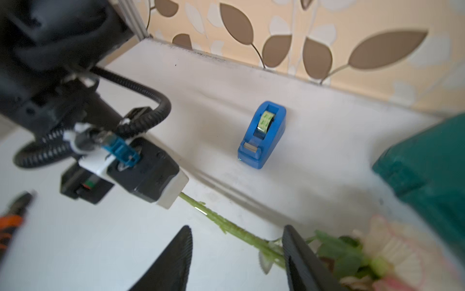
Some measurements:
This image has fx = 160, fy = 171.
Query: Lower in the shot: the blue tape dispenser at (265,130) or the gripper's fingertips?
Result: the gripper's fingertips
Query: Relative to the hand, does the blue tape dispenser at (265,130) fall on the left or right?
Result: right
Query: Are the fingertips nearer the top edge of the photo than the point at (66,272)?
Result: yes
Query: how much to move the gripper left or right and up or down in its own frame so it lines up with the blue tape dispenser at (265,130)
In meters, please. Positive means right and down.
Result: (0.050, 0.024)
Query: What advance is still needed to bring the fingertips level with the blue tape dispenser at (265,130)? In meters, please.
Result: 0.207
